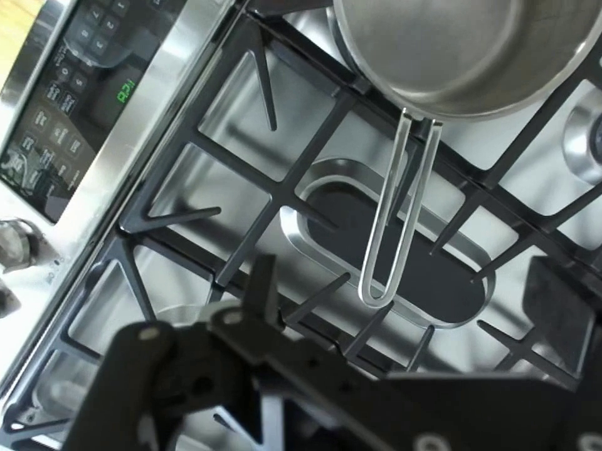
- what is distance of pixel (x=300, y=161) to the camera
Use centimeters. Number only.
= 40.4
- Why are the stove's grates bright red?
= They aren't red; they're black.
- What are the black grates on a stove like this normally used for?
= They hold pots and pans above the burners while cooking.
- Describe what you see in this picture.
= A metal pot with a long wire-like handle sits on a gas stove with black grates, with a control panel at the upper left and part of a dark gripper at the bottom.
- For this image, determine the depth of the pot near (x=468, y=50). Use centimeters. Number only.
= 39.0
